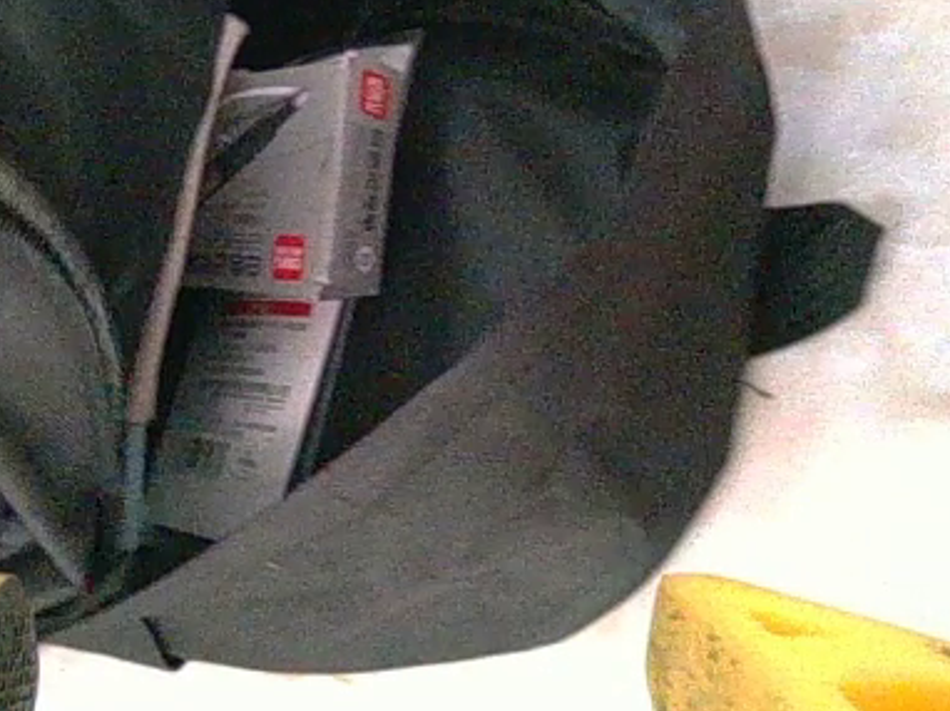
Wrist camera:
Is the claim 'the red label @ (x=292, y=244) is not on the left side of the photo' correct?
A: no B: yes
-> A
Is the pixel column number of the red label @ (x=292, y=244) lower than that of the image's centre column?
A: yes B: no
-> A
